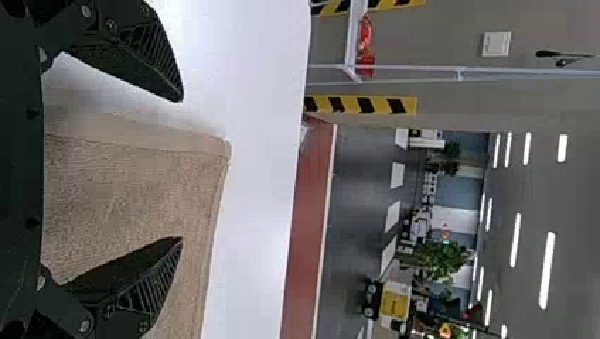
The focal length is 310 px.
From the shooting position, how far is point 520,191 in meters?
7.233

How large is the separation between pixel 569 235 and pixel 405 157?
3.921 meters

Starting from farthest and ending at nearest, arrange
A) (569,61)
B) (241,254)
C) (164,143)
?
(569,61)
(241,254)
(164,143)

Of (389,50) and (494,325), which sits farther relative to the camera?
(494,325)

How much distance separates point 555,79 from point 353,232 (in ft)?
9.622

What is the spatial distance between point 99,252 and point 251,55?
0.691 ft

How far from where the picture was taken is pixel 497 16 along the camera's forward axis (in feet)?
5.228

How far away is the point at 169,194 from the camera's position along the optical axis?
8.63 inches

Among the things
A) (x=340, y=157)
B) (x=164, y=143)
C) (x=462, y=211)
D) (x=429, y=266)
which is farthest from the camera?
(x=462, y=211)

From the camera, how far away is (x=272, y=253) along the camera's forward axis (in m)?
0.378

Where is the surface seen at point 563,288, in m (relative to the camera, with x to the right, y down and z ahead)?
(3.722, 1.708, 4.285)

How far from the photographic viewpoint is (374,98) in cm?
186.3

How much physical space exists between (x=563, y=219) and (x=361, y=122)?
4.214 m

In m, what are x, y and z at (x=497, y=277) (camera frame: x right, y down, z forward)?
(5.481, 3.048, 8.435)

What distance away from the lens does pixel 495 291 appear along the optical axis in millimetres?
8350

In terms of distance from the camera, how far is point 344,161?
342.1 cm

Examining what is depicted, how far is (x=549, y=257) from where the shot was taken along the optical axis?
15.844 ft

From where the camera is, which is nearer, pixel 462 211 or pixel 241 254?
pixel 241 254

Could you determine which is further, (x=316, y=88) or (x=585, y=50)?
(x=316, y=88)

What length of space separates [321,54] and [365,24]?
0.392 m

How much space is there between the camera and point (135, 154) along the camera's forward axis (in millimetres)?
187

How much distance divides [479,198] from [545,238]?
8128mm

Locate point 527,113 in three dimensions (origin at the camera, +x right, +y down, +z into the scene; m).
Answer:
(1.156, -0.278, 1.545)
